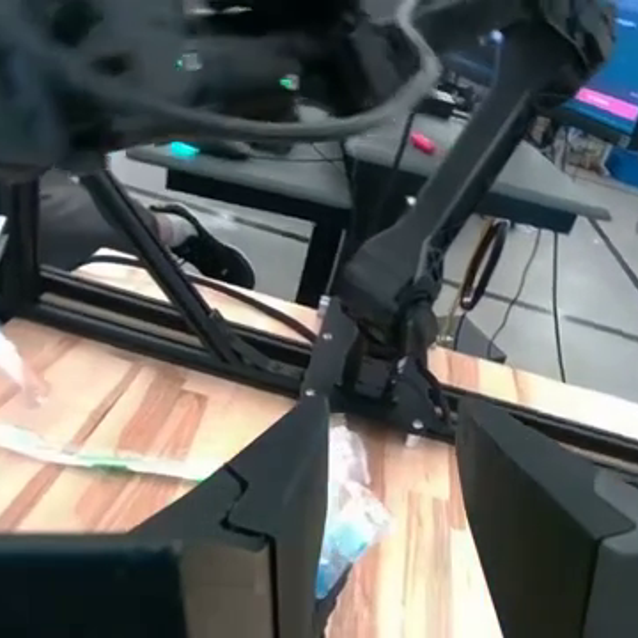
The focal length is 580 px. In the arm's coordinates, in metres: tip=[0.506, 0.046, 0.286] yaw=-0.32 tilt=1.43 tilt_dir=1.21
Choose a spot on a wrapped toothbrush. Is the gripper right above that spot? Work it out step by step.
Wrapped toothbrush: at (91, 454)
Spot straight below the gripper: below the image
Error right in the image ~ -0.138 m
Error up in the image ~ 0.255 m
Image right, in the arm's axes = (cos(yaw), sin(yaw)) = (cos(-0.32), sin(-0.32)) = (0.949, -0.315)
Image up, in the arm's axes = (-sin(yaw), cos(yaw)) = (0.315, 0.949)
Move = error right * image right + error up * image up = -0.138 * (0.949, -0.315) + 0.255 * (0.315, 0.949) = (-0.051, 0.285) m
Target = tip + move = (0.506, 0.046) + (-0.051, 0.285) = (0.455, 0.331) m
Distance to move = sqrt((-0.051)**2 + 0.285**2) = 0.290 m
Lined up (within 0.02 m)? 0.290 >= 0.02, so no
